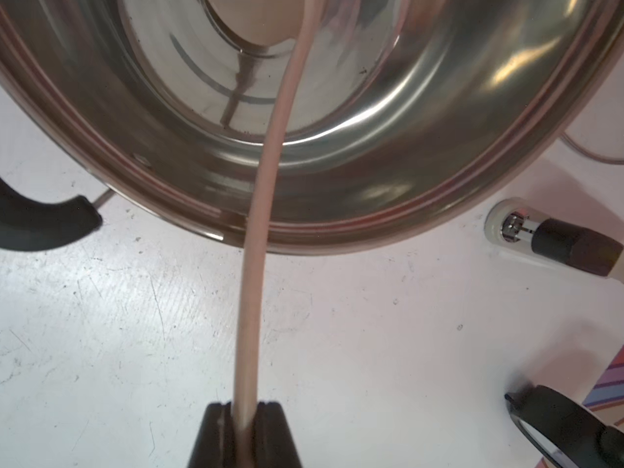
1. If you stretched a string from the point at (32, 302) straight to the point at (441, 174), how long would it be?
27.3 centimeters
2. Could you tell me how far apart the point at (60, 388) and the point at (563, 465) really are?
46.2 centimeters
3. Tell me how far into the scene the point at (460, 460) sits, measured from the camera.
40.3 centimeters
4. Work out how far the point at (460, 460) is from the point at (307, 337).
25.0 centimeters
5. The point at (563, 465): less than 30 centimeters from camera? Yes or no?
No
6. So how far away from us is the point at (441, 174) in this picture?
16.6 centimeters
